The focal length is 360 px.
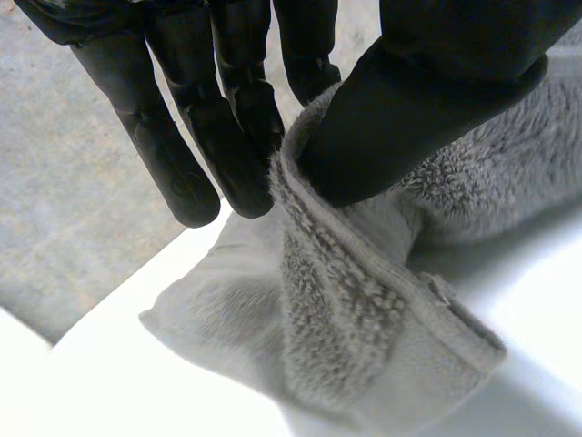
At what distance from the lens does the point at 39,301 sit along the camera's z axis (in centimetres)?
58.1

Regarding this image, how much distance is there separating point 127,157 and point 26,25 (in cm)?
22.2

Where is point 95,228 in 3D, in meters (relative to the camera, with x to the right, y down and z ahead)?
(-0.327, 0.012, 0.591)

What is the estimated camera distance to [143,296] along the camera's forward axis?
49.4 centimetres

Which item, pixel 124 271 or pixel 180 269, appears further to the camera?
pixel 124 271

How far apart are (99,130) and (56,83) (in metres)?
0.086

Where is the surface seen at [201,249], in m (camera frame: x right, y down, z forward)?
(-0.127, 0.040, 0.504)

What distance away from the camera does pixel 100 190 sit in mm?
583

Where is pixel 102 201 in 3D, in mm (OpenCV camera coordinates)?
(-313, -33, 587)

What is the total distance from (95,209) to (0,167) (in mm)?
140

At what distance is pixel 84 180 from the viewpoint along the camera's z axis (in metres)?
0.572

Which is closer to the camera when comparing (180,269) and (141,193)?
(180,269)

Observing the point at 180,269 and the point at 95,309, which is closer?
the point at 180,269

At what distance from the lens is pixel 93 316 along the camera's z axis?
0.575 metres

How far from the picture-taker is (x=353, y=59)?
698 mm

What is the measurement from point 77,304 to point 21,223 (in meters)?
0.158

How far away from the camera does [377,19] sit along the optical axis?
0.702 m

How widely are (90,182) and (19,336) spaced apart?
261 mm

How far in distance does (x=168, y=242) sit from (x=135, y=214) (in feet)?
0.241

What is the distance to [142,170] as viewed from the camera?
599 millimetres

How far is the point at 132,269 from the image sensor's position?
2.037 feet
